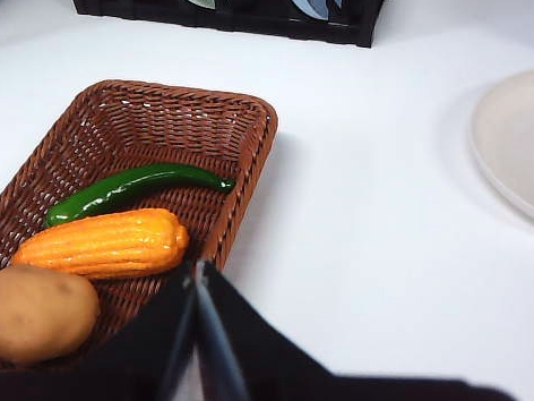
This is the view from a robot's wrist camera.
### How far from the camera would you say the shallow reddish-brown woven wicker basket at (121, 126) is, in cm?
It's 49.8 cm away.

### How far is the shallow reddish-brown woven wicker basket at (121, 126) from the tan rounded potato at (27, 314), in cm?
Close to 22.5 cm.

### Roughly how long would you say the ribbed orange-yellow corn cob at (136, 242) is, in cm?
Approximately 13.1 cm.

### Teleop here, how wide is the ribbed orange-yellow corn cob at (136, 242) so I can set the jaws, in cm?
I'd say 4.5 cm.

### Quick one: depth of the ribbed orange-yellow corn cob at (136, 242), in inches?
Estimated at 14.3 in.

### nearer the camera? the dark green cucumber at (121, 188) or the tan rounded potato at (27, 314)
Going with the tan rounded potato.

